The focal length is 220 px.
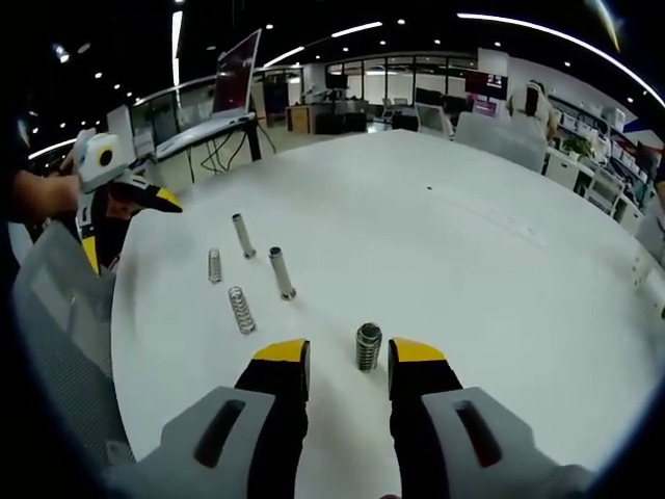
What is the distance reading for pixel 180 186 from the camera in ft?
8.40

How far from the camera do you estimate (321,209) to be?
346mm

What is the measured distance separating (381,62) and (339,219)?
653.8 cm

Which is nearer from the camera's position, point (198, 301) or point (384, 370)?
point (384, 370)

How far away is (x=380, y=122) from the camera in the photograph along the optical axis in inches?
199.01

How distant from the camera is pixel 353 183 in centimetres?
42.8

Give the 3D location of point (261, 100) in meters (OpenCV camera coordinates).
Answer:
(-2.192, -3.975, 4.798)

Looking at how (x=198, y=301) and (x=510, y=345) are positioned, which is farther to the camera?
(x=198, y=301)

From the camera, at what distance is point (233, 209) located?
0.37 meters

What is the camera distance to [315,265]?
24.7cm

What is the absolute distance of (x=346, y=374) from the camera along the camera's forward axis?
14.9 cm

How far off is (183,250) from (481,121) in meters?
1.14

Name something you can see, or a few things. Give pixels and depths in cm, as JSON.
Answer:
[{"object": "pin", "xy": [368, 345], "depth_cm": 12.2}]

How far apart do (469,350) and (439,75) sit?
255.26 inches

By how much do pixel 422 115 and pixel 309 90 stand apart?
13.219 feet

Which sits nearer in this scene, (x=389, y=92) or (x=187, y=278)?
(x=187, y=278)

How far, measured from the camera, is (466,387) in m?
0.13

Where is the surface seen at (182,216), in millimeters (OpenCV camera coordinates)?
(-329, -60, 368)
